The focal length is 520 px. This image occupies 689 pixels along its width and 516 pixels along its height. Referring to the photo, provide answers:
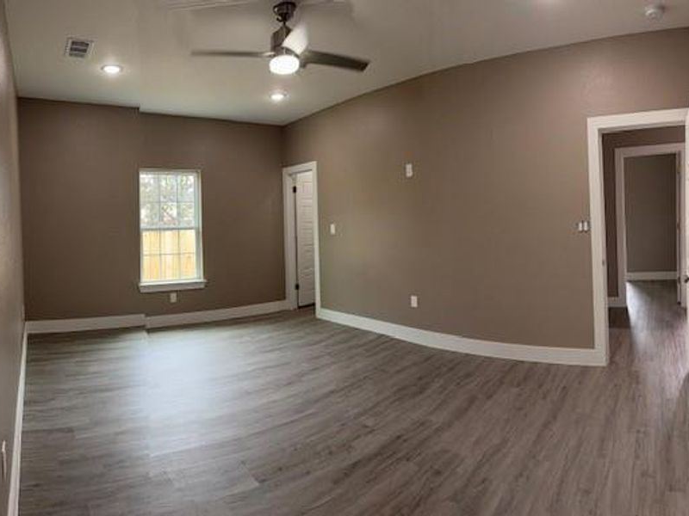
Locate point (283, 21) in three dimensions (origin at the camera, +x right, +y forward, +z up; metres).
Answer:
(-0.39, 3.41, 1.55)

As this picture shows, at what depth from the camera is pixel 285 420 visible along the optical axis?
10.8ft

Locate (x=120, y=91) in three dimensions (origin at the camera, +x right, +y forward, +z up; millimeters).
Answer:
(-2362, 5611, 1763)

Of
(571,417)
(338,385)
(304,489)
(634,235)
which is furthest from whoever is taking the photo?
(634,235)

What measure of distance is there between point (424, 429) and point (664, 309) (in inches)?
207

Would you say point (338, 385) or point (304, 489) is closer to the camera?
point (304, 489)

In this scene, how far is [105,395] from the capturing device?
3.94m

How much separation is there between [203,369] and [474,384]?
231 cm

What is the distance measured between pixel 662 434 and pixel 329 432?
1.89 meters

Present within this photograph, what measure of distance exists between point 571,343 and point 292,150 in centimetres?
464

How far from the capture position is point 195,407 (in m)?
3.60

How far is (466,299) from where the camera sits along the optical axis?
15.6 feet

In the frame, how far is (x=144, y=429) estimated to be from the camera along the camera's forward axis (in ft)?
10.7

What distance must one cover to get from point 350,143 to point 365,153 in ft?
1.06

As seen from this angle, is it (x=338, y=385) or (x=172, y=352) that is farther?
(x=172, y=352)

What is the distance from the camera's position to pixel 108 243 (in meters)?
6.27

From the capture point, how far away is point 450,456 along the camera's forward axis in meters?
2.66

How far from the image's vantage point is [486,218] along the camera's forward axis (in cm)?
459

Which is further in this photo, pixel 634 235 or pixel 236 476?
pixel 634 235

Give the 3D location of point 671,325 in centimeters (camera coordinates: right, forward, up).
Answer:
(369, 561, -76)

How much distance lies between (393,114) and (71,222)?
3.84 meters

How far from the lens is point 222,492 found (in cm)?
244

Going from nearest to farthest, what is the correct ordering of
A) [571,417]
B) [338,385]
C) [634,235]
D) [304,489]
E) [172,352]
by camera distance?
[304,489], [571,417], [338,385], [172,352], [634,235]
